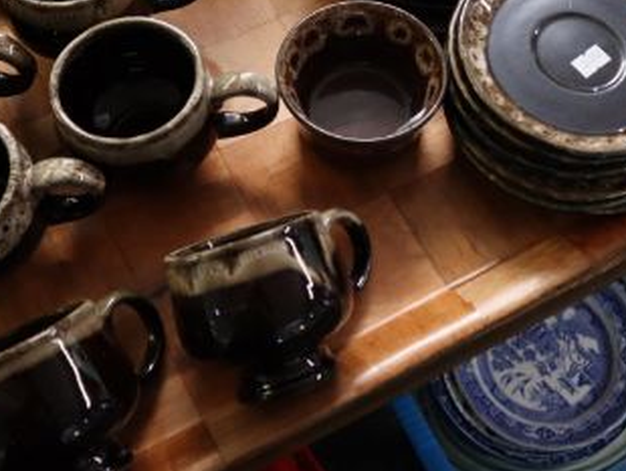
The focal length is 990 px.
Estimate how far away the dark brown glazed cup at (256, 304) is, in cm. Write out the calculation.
Endpoints: (163, 268), (371, 268)
Physical size ≈ 12.8 cm
Apparent size = 371 - 163 = 208 px
Distance from the camera = focal length · physical size / apparent size = 990 · 12.8 / 208 = 60.9 cm
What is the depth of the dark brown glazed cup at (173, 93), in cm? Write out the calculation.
Endpoints: (48, 92), (277, 92)
Physical size ≈ 17.0 cm
Apparent size = 277 - 48 = 229 px
Distance from the camera = focal length · physical size / apparent size = 990 · 17.0 / 229 = 73.5 cm
